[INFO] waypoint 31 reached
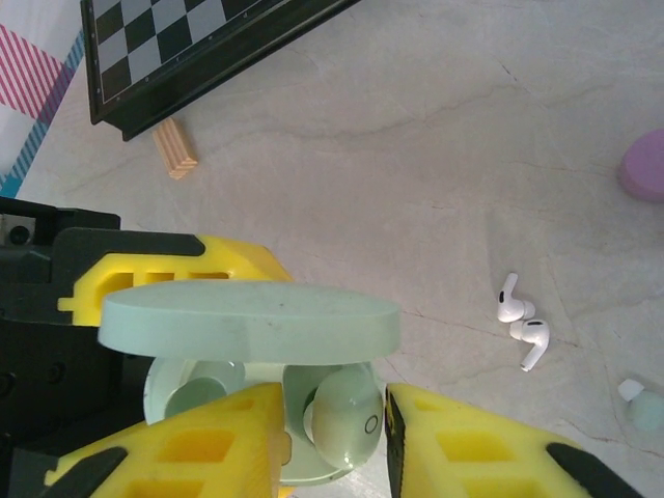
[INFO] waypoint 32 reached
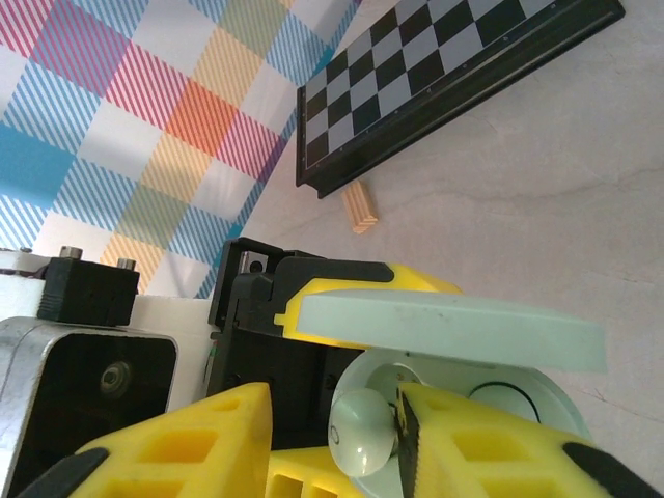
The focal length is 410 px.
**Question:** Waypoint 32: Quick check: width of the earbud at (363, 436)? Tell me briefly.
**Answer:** 0.6 in

